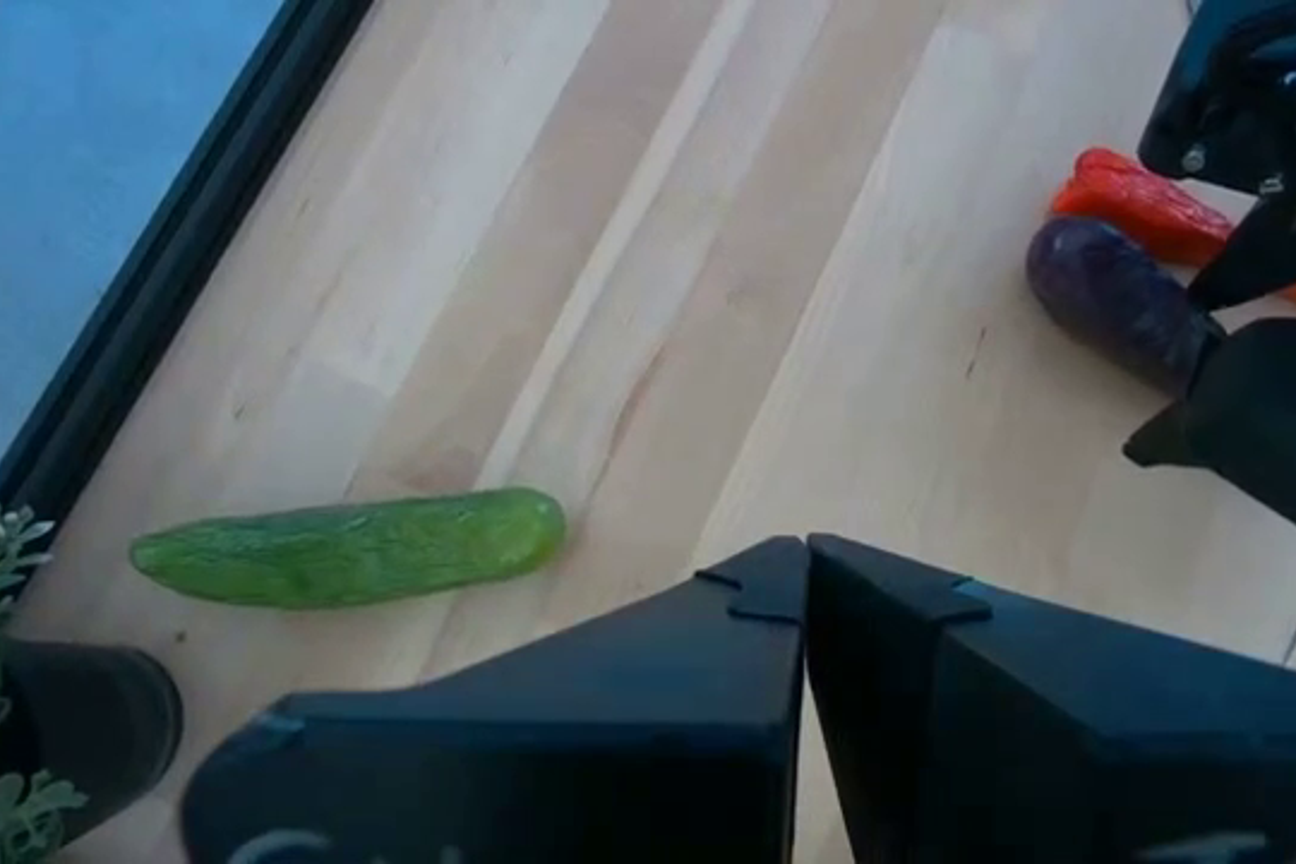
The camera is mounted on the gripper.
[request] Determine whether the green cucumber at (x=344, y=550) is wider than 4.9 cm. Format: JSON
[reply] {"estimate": false}
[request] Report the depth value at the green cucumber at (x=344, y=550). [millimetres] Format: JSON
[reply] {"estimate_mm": 282}
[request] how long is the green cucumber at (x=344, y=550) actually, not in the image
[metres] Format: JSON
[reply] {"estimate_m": 0.159}
